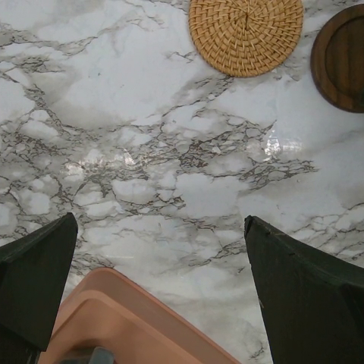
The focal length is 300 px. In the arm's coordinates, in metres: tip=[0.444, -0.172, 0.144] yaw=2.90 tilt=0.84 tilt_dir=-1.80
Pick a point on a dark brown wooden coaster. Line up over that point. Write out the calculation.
Dark brown wooden coaster: at (353, 57)
Spot straight below the gripper: (168, 201)
Gap right in the picture: about 0.159 m
Gap up in the picture: about 0.123 m
Picture right, in the arm's axes = (cos(yaw), sin(yaw)) = (cos(2.90), sin(2.90)) = (-0.971, 0.239)
Picture up, in the arm's axes = (-sin(yaw), cos(yaw)) = (-0.239, -0.971)
Move = gap right * picture right + gap up * picture up = 0.159 * (-0.971, 0.239) + 0.123 * (-0.239, -0.971) = (-0.184, -0.081) m
Goal = tip + move = (0.444, -0.172) + (-0.184, -0.081) = (0.260, -0.253) m
Distance to move = sqrt((-0.184)^2 + (-0.081)^2) = 0.201 m
Lined up before the move (within 0.02 m)? 0.201 >= 0.02, so no
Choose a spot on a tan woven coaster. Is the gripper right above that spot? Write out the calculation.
Tan woven coaster: at (247, 34)
Spot straight below the gripper: (168, 201)
Gap right in the picture: about 0.069 m
Gap up in the picture: about 0.144 m
Picture right, in the arm's axes = (cos(yaw), sin(yaw)) = (cos(2.90), sin(2.90)) = (-0.971, 0.239)
Picture up, in the arm's axes = (-sin(yaw), cos(yaw)) = (-0.239, -0.971)
Move = gap right * picture right + gap up * picture up = 0.069 * (-0.971, 0.239) + 0.144 * (-0.239, -0.971) = (-0.101, -0.123) m
Goal = tip + move = (0.444, -0.172) + (-0.101, -0.123) = (0.343, -0.295) m
Distance to move = sqrt((-0.101)^2 + (-0.123)^2) = 0.159 m
Lined up (within 0.02 m)? 0.159 >= 0.02, so no
